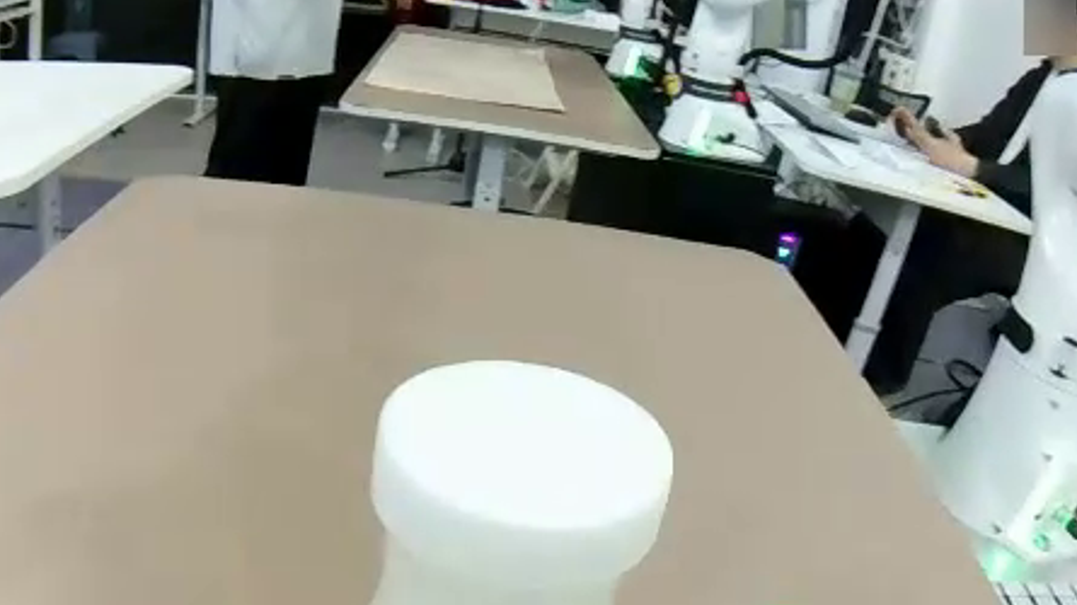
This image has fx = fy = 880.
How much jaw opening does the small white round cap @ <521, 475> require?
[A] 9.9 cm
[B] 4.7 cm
B
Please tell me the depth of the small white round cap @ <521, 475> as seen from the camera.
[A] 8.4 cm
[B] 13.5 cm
B
